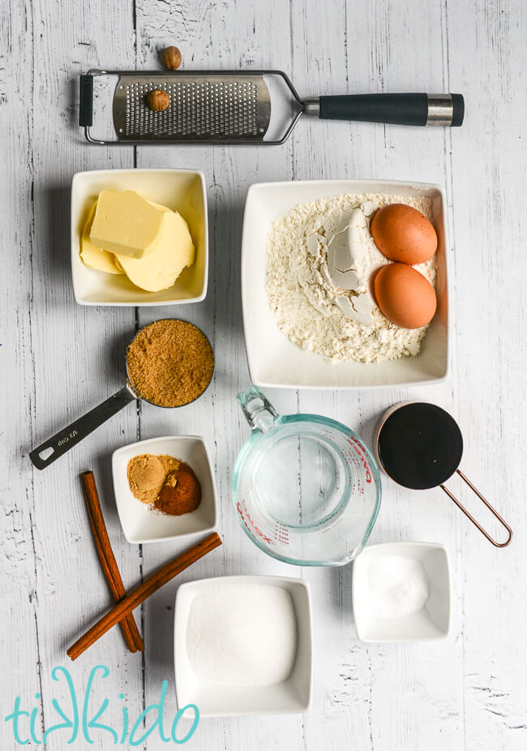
Query: Is the microplane grater @ <244, 109> more than 10 cm in width? True or false?
Result: False.
Query: What's the straight distance from the metal measuring cup @ <94, 417> over to the pile of white flour @ <311, 290>? Tell me briefly.
Result: 20.8 cm
Query: The cinnamon stick @ <108, 560> — how wide is it in reality? Answer in a sentence.
Result: That'd be about 1.1 cm.
